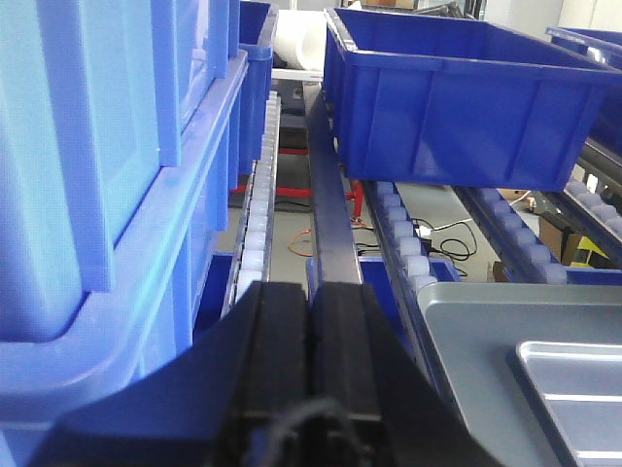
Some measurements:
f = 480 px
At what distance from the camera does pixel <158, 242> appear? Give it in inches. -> That's 8.0 inches.
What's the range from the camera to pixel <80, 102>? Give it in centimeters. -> Somewhere near 15.3 centimeters.
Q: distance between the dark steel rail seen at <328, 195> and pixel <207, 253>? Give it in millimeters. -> approx 192 millimeters
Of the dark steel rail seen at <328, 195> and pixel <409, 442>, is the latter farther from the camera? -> no
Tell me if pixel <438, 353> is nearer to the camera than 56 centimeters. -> yes
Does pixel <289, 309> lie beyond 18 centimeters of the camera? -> no
